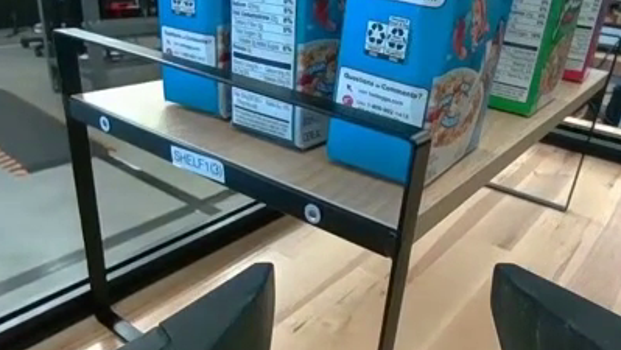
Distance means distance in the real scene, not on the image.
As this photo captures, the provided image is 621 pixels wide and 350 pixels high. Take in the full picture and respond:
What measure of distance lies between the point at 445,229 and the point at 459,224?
20mm

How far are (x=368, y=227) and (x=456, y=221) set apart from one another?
0.34 meters

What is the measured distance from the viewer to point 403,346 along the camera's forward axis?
31.8 cm

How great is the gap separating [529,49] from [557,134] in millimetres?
492

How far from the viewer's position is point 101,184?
2420 millimetres

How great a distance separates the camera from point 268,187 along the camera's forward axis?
185 mm

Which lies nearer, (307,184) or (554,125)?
(307,184)

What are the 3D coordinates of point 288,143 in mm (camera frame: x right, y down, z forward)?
(-9, -13, 212)

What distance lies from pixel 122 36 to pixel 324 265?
338.3 centimetres

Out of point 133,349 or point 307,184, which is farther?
point 307,184

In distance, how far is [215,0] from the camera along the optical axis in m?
0.21

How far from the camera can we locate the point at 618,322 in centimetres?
7.2

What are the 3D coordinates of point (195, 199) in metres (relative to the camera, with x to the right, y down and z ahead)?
(-0.521, 0.117, 2.344)

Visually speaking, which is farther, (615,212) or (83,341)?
(615,212)

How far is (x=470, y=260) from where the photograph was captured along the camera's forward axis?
0.41 meters

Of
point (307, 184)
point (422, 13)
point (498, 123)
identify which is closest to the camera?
point (422, 13)

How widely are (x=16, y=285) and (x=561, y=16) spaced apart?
6.084 feet

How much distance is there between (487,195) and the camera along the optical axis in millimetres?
533

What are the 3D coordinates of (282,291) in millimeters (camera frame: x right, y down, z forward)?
(-20, 85, 364)

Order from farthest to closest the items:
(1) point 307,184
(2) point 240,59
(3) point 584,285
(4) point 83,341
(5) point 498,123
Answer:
1. (3) point 584,285
2. (4) point 83,341
3. (5) point 498,123
4. (2) point 240,59
5. (1) point 307,184

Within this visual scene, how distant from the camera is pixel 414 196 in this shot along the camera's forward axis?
0.513 ft

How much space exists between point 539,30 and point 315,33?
0.15 m

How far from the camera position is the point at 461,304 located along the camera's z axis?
1.179 ft
